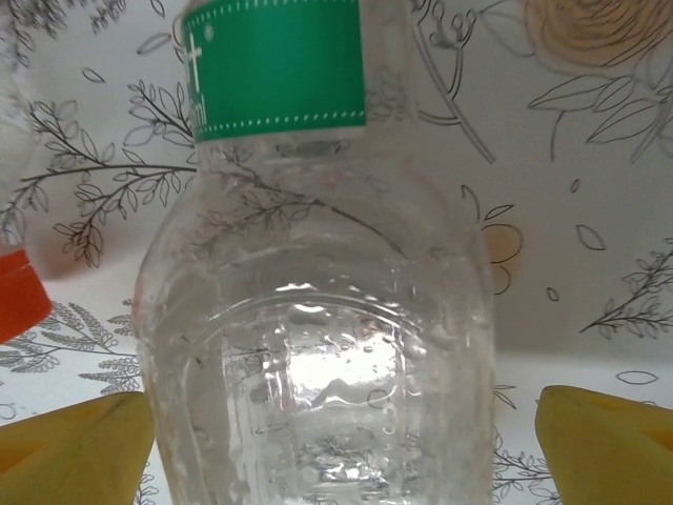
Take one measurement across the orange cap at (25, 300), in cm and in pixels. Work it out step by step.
Physical size: about 1.7 cm
Endpoints: (25, 254), (25, 330)
Size in pixels = 330 - 254 = 76 px
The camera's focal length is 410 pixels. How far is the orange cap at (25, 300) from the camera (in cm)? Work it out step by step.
Depth = focal length * physical size / size in pixels = 410 * 1.7 / 76 = 9.2 cm
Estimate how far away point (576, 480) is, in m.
0.080
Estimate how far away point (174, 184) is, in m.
0.108
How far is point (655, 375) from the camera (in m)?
0.116
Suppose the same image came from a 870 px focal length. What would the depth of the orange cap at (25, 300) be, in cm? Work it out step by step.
Depth = focal length * physical size / size in pixels = 870 * 1.7 / 76 = 19.5 cm
